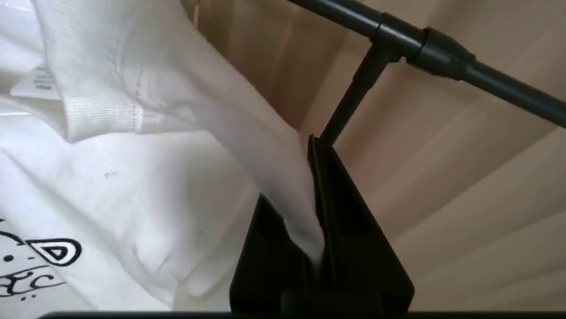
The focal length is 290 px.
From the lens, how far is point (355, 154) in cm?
63.0

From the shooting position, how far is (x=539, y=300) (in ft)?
2.719

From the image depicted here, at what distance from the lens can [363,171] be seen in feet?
2.162

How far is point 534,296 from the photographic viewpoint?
2.658 ft
